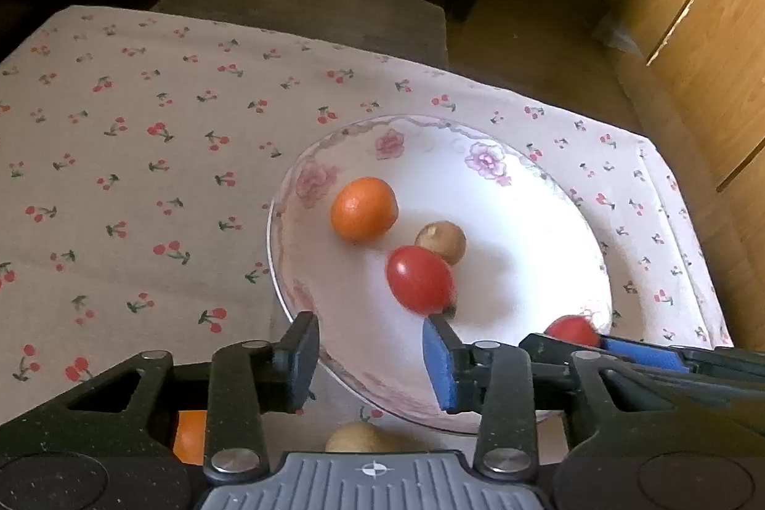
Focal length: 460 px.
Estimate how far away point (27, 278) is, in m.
0.181
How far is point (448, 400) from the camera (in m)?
0.106
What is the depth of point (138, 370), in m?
0.087
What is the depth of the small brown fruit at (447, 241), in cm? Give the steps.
Real size ≈ 2.5 cm
Edges: (423, 227), (464, 252)
Size in the image = √((464 − 423)² + (252 − 227)²) = 48 px
Depth = focal length × real size ÷ size in the image = 460 × 2.5 ÷ 48 = 24.0 cm
